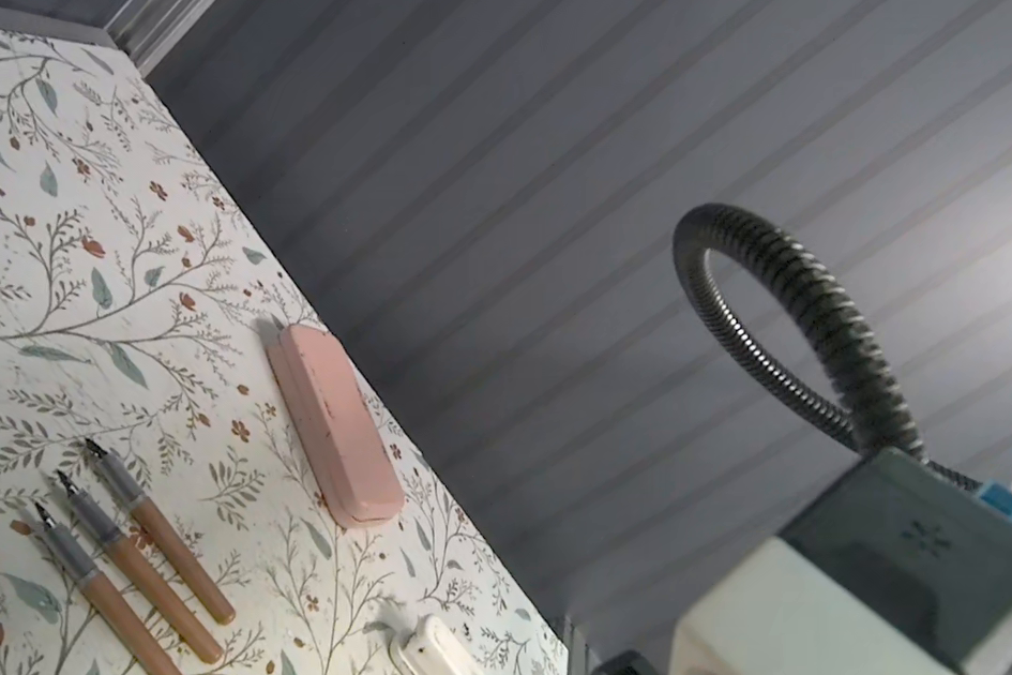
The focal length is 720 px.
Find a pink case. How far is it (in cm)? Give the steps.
Pixel: (313, 366)
Edge pixels: (295, 326), (374, 523)
Span in pixels = sqrt((374 - 295)**2 + (523 - 326)**2) = 212 px
Actual span ~ 16.2 cm
Depth = focal length * actual span / span in pixels = 720 * 16.2 / 212 = 55.0 cm
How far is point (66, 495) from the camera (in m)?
0.365
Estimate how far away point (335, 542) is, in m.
0.529
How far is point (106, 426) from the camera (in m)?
0.409
